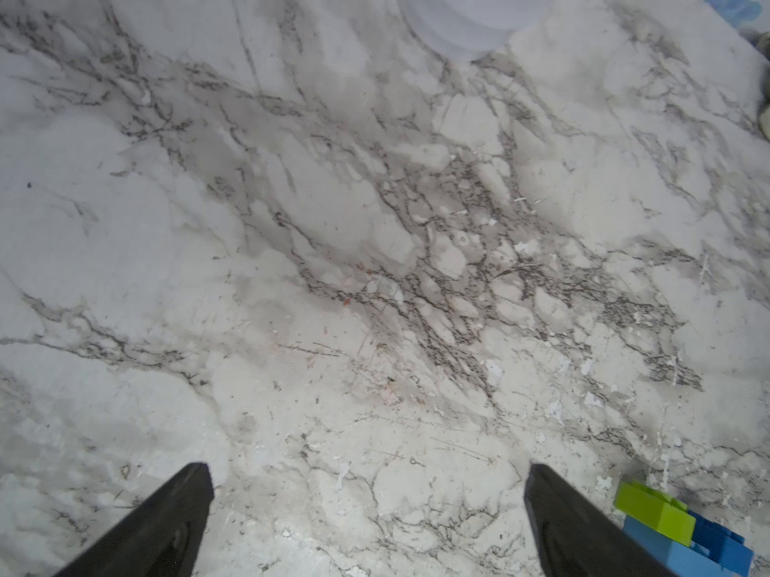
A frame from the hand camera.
| gripper advance to level with the green brick seen at (x=650, y=510) | 73 mm |
| gripper line to the green brick seen at (x=650, y=510), vertical (wrist cam) | down: 137 mm |
| lateral correction for the green brick seen at (x=650, y=510) | right |
